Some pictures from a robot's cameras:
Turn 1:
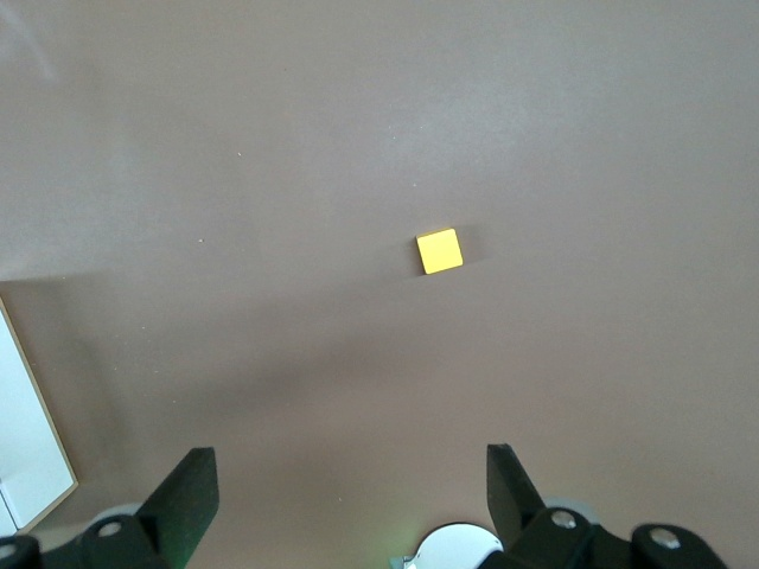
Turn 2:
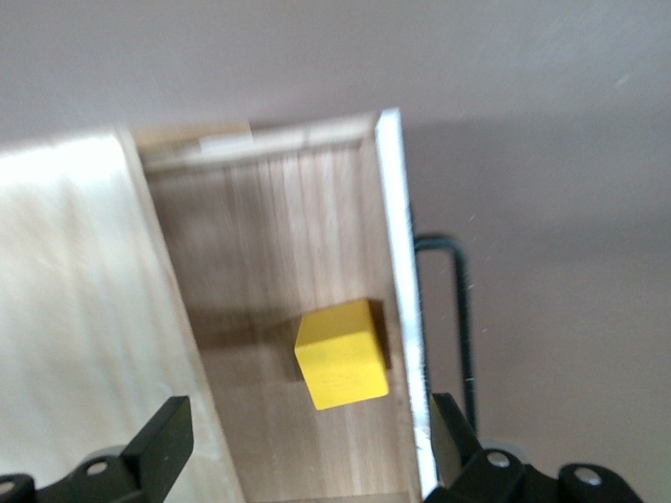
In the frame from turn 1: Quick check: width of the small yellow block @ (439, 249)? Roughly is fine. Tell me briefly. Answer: Close to 5 centimetres.
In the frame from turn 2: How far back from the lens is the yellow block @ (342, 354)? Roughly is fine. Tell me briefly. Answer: Estimated at 25 centimetres.
